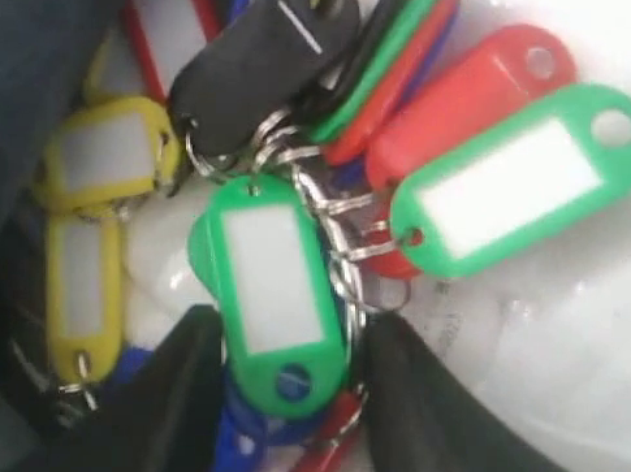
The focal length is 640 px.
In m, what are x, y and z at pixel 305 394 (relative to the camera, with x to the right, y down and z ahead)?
(-0.002, 0.028, 0.117)

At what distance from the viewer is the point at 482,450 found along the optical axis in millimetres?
78

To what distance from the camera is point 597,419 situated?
120 mm

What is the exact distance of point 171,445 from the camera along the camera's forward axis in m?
0.076

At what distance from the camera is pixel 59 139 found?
156mm

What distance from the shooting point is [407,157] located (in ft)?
0.406

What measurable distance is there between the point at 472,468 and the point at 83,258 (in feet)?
0.362

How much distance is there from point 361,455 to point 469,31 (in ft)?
0.300

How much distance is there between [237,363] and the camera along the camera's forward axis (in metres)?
0.116

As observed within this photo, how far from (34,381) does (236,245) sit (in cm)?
6.2

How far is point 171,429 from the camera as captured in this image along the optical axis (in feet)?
0.258

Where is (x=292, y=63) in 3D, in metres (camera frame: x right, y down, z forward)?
(-0.005, -0.035, 0.128)

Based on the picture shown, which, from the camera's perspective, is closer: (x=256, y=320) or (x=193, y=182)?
(x=256, y=320)

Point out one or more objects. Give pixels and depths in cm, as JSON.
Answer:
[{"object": "key tags", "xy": [312, 165], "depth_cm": 13.3}]

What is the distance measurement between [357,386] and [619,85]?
0.075 metres

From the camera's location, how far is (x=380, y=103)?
0.128m

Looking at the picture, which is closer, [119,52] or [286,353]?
[286,353]
